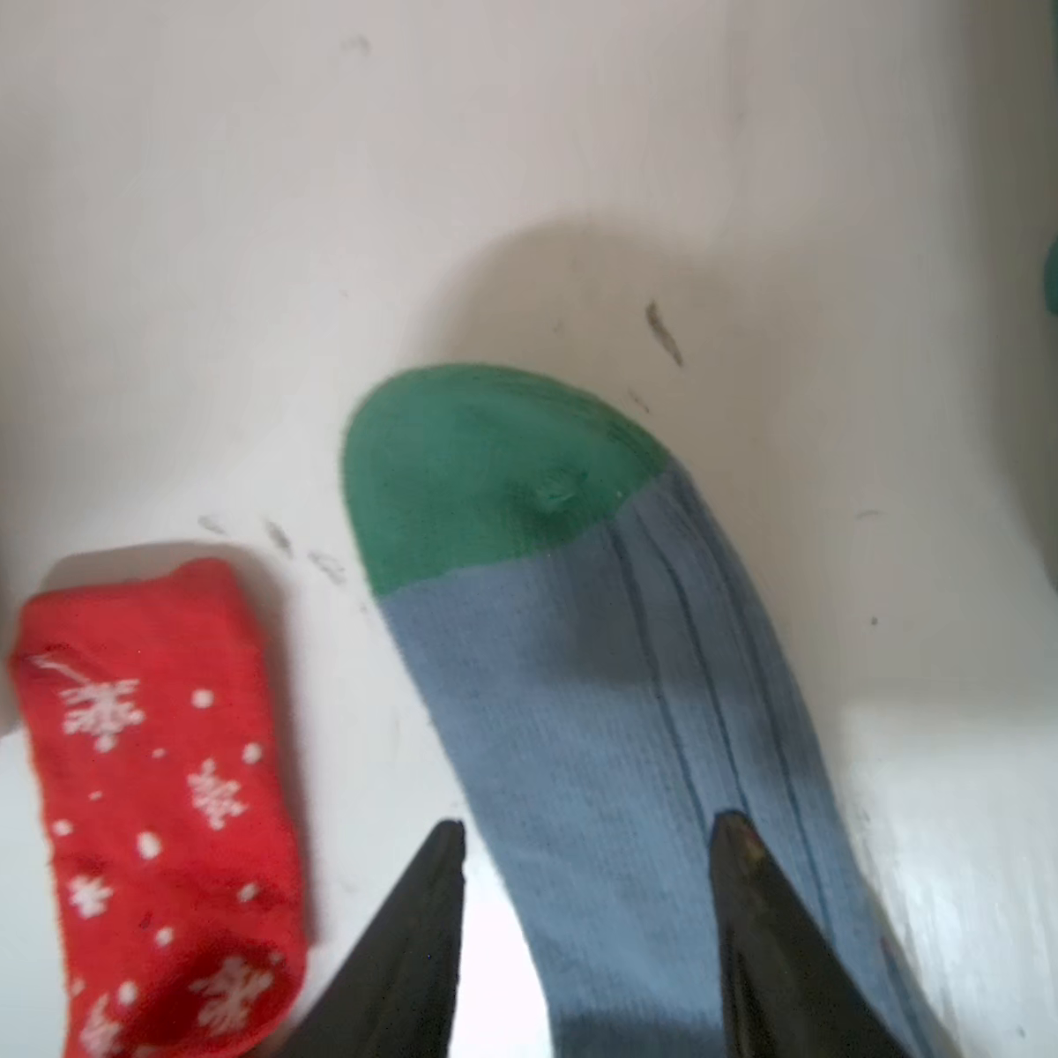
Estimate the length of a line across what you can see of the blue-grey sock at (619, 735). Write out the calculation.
Physical size ≈ 7.2 cm
Endpoints: (467, 799), (788, 666)
Size in the image = √((788 − 467)² + (799 − 666)²) = 347 px
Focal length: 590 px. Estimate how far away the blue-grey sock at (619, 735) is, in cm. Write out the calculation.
Depth = focal length × physical size ÷ size in the image = 590 × 7.2 ÷ 347 = 12.2 cm
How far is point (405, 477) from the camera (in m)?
0.119
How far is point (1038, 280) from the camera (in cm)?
10.2
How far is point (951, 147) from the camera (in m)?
0.104
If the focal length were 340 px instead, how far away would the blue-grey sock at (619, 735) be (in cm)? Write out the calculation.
Depth = focal length × physical size ÷ size in the image = 340 × 7.2 ÷ 347 = 7.1 cm
